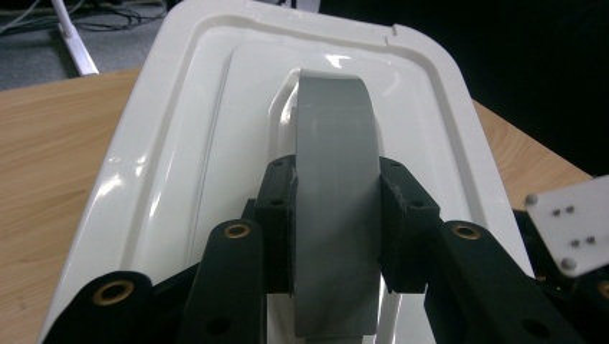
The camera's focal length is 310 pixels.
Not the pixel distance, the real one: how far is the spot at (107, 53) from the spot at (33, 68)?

0.29 m

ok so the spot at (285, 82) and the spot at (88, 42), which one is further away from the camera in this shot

The spot at (88, 42)

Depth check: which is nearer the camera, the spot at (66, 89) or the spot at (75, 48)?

The spot at (66, 89)

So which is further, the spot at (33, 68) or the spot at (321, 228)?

The spot at (33, 68)

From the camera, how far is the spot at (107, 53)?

1.49 m

